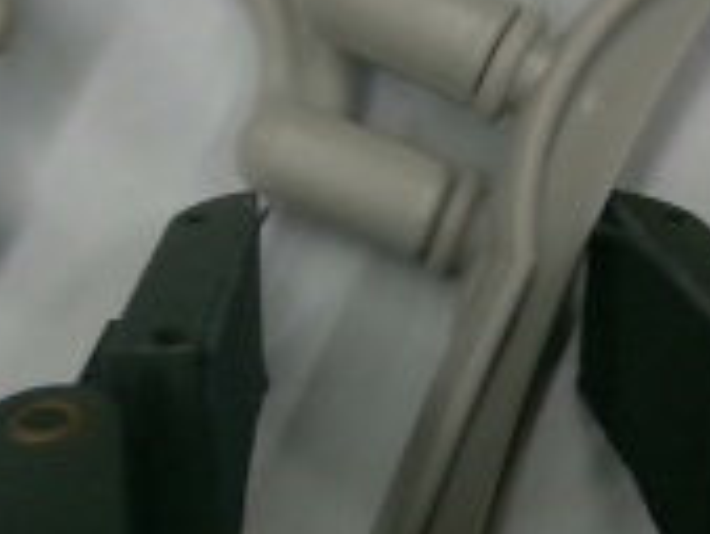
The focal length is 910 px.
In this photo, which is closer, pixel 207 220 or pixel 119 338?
pixel 119 338

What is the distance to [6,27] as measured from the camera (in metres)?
0.114

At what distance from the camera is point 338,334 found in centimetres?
11.2

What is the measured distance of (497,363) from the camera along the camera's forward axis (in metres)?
0.100

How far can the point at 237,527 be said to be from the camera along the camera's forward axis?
81 mm

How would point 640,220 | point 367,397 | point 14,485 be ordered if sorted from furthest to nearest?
point 367,397, point 640,220, point 14,485

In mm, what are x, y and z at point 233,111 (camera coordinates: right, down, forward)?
(-16, -20, 116)

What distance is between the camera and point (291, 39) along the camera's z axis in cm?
11.3

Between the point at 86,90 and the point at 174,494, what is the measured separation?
0.063m

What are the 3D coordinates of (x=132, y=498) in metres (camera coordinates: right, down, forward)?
(-0.017, 0.018, 0.073)

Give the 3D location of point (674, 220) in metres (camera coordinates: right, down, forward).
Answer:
(0.031, -0.005, 0.088)

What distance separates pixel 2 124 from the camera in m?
0.116

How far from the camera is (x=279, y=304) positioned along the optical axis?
11.2cm

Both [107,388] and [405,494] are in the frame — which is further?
[405,494]

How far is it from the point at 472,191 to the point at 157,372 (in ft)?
0.167

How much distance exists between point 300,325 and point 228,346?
3.5 centimetres

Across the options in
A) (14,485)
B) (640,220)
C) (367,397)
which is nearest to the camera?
(14,485)

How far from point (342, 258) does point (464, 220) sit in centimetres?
1.6

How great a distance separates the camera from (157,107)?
0.116 meters

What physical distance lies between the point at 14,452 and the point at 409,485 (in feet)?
0.172

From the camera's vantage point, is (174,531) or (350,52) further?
(350,52)

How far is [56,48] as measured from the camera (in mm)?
118

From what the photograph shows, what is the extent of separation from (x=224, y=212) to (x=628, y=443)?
51mm
